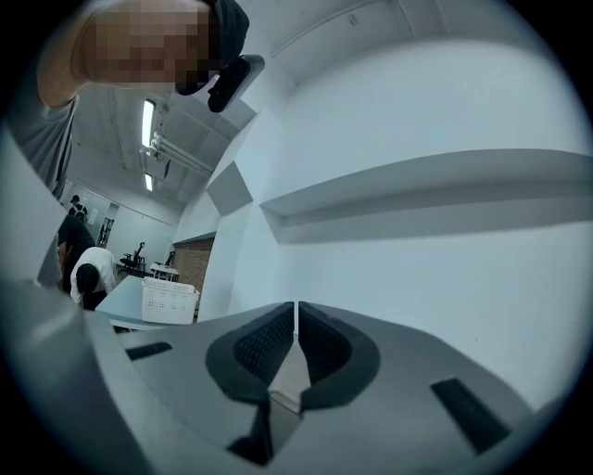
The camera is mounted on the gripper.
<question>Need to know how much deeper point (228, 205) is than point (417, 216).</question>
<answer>About 14.9 in</answer>
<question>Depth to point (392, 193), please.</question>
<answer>About 15.4 in</answer>
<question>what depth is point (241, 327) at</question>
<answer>About 2.7 in</answer>
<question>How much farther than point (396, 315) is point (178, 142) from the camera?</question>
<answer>About 64.9 in</answer>
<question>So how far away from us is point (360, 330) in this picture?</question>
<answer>About 2.5 in</answer>
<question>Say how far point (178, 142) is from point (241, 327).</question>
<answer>About 138.0 in</answer>
